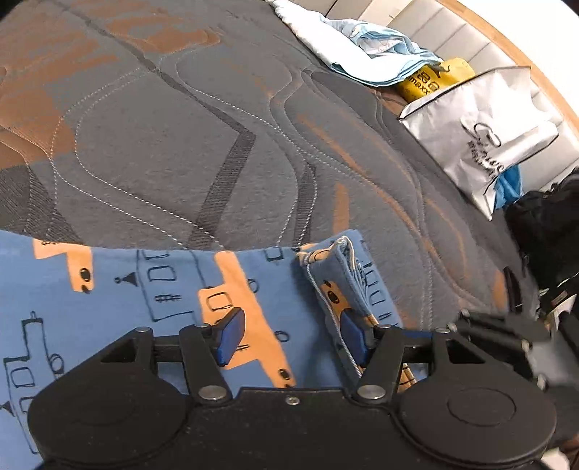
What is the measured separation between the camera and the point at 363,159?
1.158ft

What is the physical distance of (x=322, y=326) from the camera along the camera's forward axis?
0.19 m

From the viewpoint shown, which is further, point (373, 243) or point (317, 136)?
point (317, 136)

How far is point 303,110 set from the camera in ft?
1.13

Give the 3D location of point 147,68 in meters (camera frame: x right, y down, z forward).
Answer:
(-0.186, -0.234, 0.248)

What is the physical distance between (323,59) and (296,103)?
0.27m

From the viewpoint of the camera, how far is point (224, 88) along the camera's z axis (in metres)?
0.29

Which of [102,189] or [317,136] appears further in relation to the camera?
[317,136]

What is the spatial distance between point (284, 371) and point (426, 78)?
82.5 cm

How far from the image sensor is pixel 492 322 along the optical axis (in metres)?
0.15

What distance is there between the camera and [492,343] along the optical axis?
5.50 inches

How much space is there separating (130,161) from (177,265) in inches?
4.32

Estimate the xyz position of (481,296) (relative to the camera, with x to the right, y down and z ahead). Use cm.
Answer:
(30.5, 7.4, 35.4)

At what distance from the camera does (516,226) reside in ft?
2.09

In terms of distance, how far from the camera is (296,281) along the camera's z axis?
0.20 m

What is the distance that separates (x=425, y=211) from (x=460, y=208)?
0.17m

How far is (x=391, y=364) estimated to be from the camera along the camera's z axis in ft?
0.24

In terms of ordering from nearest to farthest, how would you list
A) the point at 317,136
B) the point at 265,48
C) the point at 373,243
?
the point at 373,243
the point at 317,136
the point at 265,48

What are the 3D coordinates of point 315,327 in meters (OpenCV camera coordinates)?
(0.017, 0.055, 0.189)

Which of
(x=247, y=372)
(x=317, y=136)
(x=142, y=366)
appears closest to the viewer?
(x=142, y=366)

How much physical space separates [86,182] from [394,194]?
35.7 centimetres

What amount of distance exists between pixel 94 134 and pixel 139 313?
17.6cm

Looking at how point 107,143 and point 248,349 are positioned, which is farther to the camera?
point 107,143
